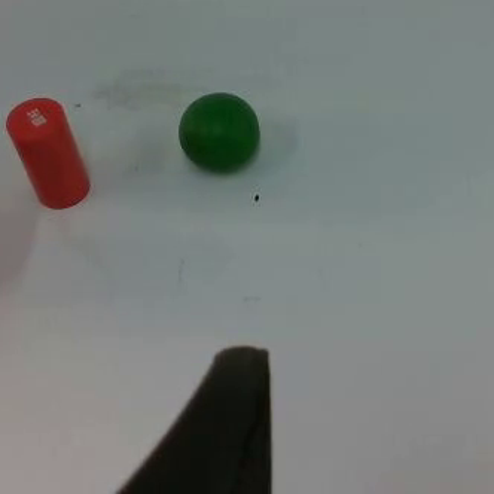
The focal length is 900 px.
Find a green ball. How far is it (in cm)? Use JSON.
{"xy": [217, 130], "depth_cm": 48.3}
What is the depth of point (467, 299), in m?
0.451
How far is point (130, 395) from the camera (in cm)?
42.1
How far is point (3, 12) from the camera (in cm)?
60.0
